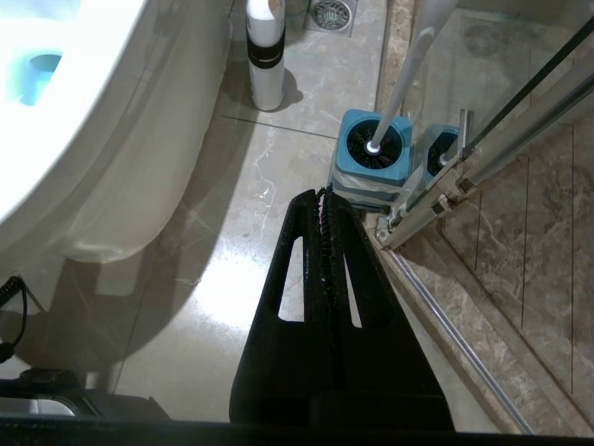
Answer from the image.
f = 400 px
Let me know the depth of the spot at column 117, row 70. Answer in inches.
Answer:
12.4 inches
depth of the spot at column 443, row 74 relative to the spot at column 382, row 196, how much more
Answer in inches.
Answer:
7.5 inches
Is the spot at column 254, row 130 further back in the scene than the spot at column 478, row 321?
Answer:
Yes
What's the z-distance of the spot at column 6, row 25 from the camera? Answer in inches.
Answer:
18.5 inches
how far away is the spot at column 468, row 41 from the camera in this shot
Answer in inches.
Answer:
31.7 inches
